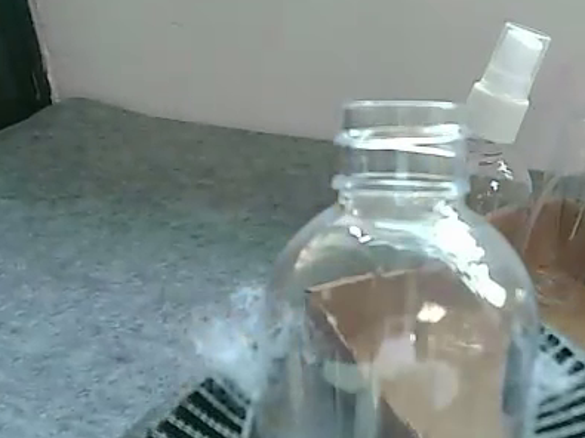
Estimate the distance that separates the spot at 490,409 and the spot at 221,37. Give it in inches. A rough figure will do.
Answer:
18
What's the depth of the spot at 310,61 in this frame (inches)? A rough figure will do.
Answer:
19
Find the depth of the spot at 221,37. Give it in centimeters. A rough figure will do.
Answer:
51
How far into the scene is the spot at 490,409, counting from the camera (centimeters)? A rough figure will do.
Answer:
10
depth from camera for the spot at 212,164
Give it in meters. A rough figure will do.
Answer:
0.49
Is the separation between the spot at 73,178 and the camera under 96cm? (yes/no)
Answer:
Yes.
